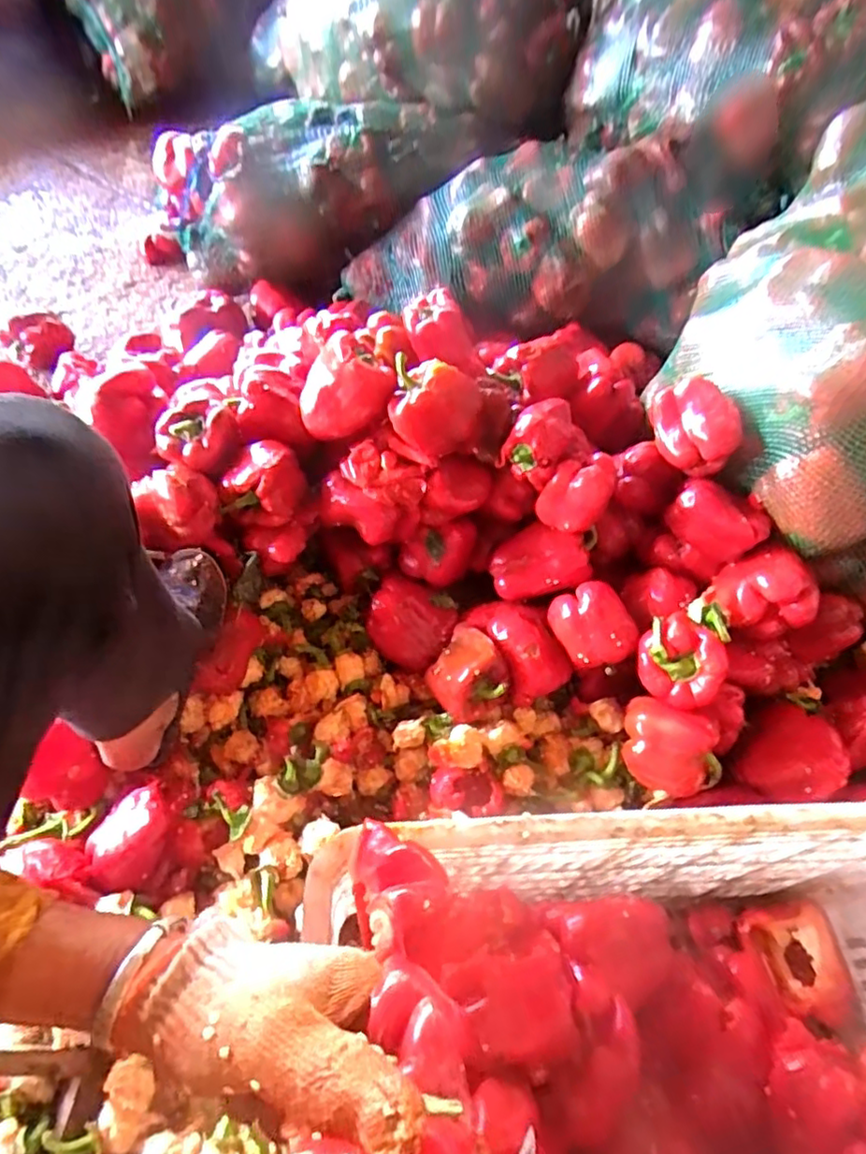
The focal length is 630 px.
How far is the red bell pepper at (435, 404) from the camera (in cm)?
70.2
